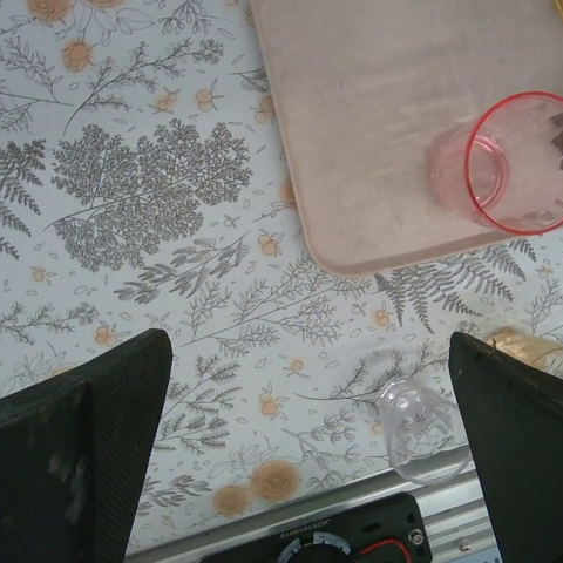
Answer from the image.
Prompt: From what you can see on screen, is the pink-rimmed tumbler near (515, 170) up or down from the tray near (372, 76)?
Response: Down

Prompt: On which side of the gripper does the tray near (372, 76) appear in the picture, right or left?
Response: Right

Prompt: Based on the image, should the gripper go left or right to retreat from the pink-rimmed tumbler near (515, 170)?
Response: Left

